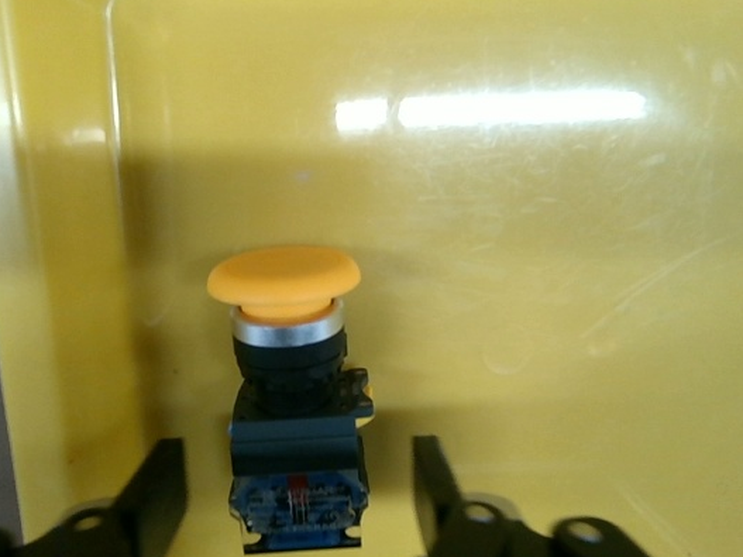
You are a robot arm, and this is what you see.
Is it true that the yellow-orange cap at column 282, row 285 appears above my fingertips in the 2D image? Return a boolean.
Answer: True
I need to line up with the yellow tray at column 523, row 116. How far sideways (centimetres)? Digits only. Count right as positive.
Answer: 6.4
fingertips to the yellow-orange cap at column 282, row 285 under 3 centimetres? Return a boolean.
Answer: False
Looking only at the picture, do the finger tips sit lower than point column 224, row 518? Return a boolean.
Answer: False
